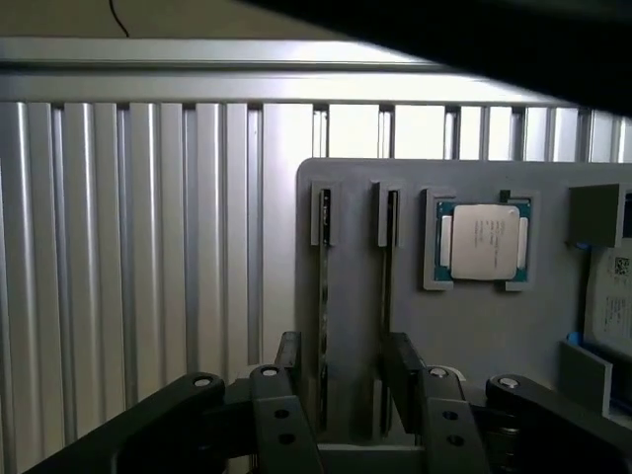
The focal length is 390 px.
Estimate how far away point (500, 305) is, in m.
0.234
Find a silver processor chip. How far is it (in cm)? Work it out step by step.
Pixel: (486, 229)
Opposite edges: (483, 280), (486, 205)
Size in the image = √((486 − 483)² + (280 − 205)²) = 75 px
True size ≈ 4.2 cm
Depth = focal length × true size ÷ size in the image = 390 × 4.2 ÷ 75 = 21.8 cm
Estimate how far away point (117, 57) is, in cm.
23.1
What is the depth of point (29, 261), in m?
0.242
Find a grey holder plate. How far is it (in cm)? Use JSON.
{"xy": [475, 328], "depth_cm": 23.5}
